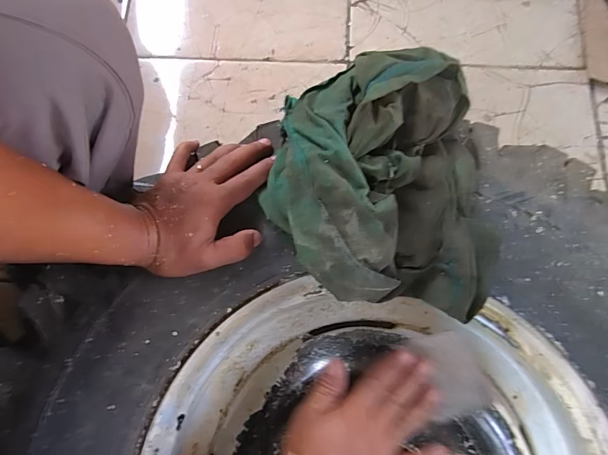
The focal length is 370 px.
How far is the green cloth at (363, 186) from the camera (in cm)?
33.3
